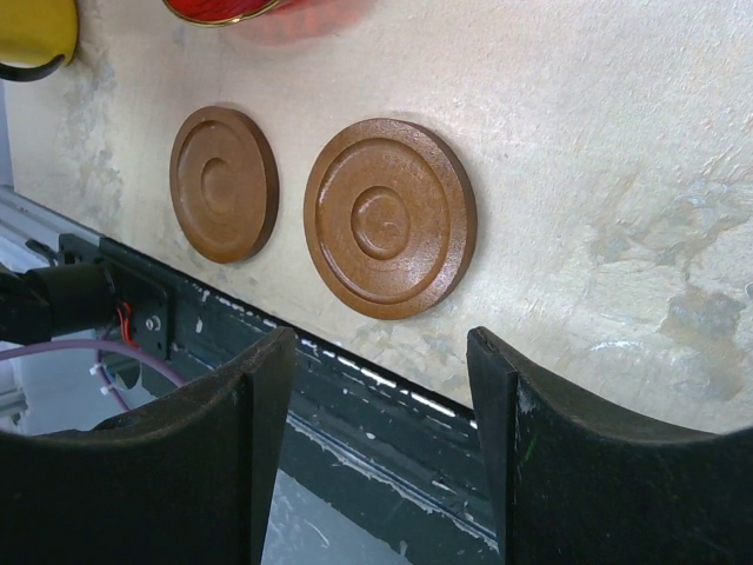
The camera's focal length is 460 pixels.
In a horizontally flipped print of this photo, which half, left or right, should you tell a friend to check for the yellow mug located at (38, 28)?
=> Right.
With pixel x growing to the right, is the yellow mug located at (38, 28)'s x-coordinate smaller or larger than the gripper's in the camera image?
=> Smaller.
